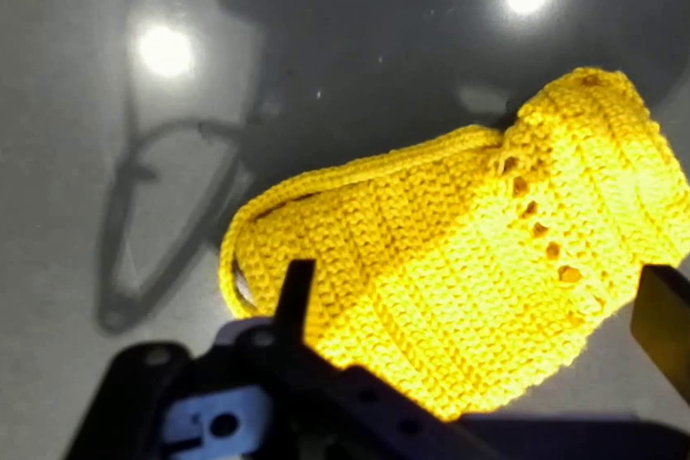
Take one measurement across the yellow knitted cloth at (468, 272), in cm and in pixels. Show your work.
Real size ≈ 16.3 cm
Opposite edges: (420, 144), (516, 396)
Apparent size = √((516 − 420)² + (396 − 144)²) = 270 px
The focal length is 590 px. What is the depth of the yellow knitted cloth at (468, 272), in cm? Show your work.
Depth = focal length × real size ÷ apparent size = 590 × 16.3 ÷ 270 = 35.6 cm
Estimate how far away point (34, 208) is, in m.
0.353
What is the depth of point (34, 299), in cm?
35.5
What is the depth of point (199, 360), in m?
0.115
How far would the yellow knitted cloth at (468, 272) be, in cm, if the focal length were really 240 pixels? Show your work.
Depth = focal length × real size ÷ apparent size = 240 × 16.3 ÷ 270 = 14.5 cm
